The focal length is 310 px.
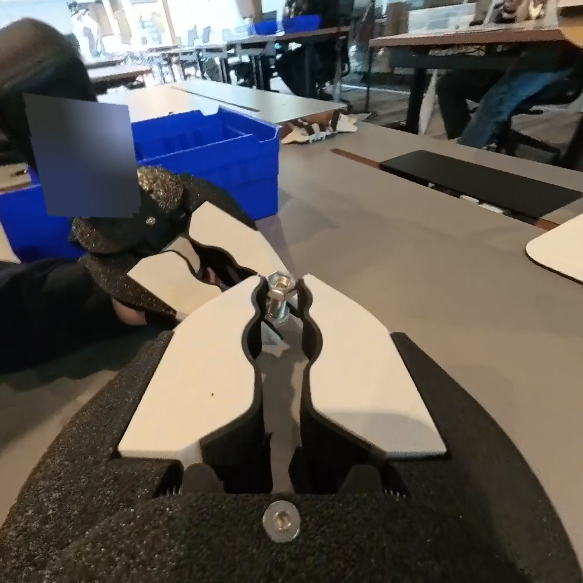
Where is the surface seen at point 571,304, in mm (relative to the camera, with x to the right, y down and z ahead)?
(221, 11, 255)

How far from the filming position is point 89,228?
0.18m

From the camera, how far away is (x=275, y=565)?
1.65 inches

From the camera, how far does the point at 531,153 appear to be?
229.3cm

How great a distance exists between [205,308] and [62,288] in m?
0.20

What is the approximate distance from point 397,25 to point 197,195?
5560 mm

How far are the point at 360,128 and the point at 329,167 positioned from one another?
0.24 meters

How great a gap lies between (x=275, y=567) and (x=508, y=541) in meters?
0.04

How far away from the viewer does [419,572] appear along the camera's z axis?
0.04m

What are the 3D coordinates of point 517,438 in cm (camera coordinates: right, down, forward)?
(12.7, 8.3, 17.7)

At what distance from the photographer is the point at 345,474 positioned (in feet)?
0.23

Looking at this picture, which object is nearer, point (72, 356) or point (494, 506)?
point (494, 506)

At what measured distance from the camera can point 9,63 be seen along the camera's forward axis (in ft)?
0.40

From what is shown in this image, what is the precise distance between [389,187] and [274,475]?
0.41 metres

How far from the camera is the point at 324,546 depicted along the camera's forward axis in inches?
1.74

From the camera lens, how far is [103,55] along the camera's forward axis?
4.76 meters

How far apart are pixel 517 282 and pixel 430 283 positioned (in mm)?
71

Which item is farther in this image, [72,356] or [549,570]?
[72,356]

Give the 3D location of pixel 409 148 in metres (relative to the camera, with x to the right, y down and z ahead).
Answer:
(0.209, -0.254, 0.579)

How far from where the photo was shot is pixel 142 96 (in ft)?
4.16
